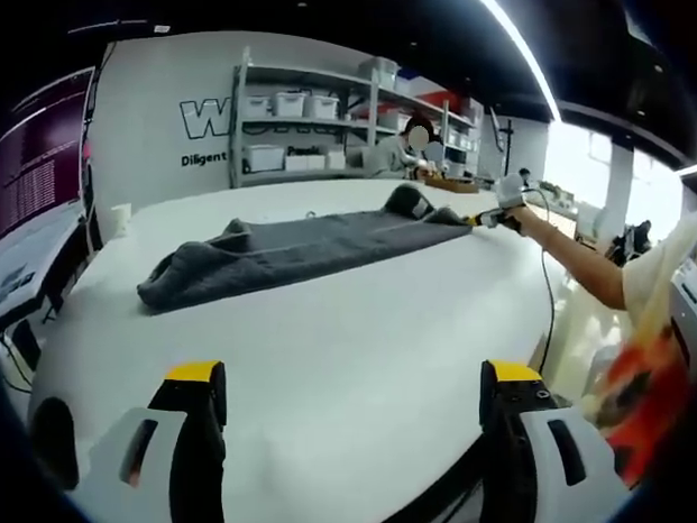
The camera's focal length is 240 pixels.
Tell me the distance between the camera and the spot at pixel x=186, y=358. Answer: Approximately 17.3 cm.
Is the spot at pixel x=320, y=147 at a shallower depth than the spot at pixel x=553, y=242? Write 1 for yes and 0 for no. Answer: 0
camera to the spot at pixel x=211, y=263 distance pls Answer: Approximately 28.8 cm.
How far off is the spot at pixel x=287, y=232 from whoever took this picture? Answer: Approximately 45.7 cm.
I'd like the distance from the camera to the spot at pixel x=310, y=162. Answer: Approximately 247.4 cm.
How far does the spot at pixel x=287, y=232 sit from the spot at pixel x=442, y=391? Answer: Approximately 38.8 cm.
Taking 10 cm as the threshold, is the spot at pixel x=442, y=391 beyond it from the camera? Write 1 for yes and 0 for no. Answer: 1
